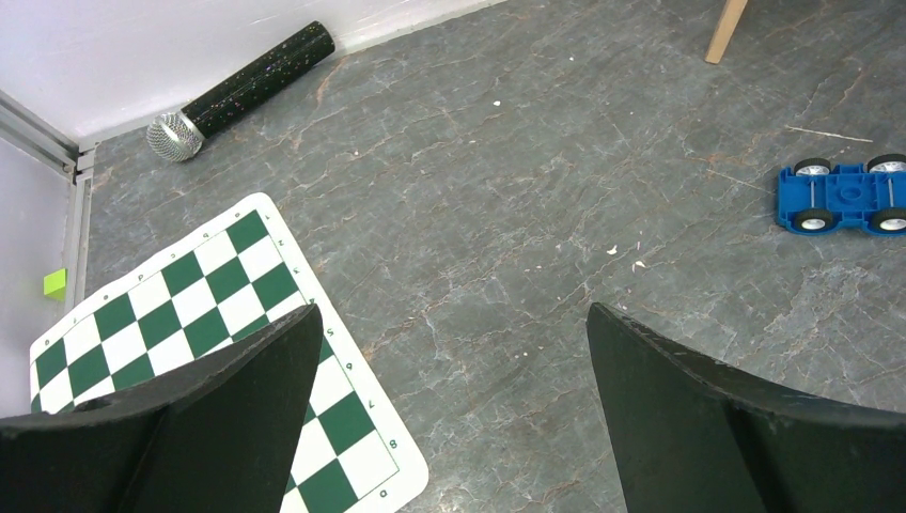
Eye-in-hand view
Q: How deep is the blue toy car at (841, 197) relative to the fingertips, in the gripper's pointing direction?
A: 7.3 in
Q: Looking at the gripper, is the blue toy car at (841, 197) off to its left or its right?
A: Right
